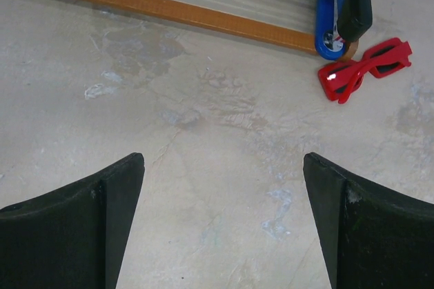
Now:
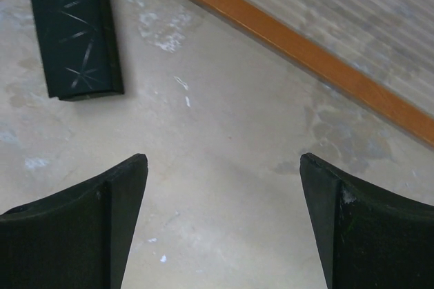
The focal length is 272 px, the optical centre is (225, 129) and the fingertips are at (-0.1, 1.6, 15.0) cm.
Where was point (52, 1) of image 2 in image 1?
out of view
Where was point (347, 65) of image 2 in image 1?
out of view
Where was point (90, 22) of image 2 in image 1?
out of view
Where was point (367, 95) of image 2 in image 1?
[130, 2]
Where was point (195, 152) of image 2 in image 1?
out of view
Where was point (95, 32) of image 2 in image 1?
out of view
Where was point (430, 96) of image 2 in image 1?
out of view
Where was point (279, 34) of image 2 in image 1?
out of view
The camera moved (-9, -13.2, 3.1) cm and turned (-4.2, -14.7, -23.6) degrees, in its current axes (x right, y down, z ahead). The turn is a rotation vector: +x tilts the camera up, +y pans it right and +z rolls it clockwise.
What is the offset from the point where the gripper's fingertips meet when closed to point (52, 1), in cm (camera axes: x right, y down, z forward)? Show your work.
In image 1: out of view, so can't triangulate
Depth by eye ≈ 22.0 cm
Right of the camera ≈ -14.2 cm
Down from the camera ≈ -10.5 cm
Offset = (right, down, depth) − fingertips = (-14.2, -10.5, 22.0) − (-0.1, 1.6, 15.0) = (-14.1, -12.1, 7.0) cm
Between the fingers? no
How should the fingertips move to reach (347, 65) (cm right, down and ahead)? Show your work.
In image 1: out of view, so can't triangulate
Depth by eye ≈ 23.8 cm
Right of the camera ≈ 10.8 cm
Down from the camera ≈ -5.7 cm
Offset = (right, down, depth) − fingertips = (10.8, -5.7, 23.8) − (-0.1, 1.6, 15.0) = (10.9, -7.3, 8.8) cm
Between the fingers? no
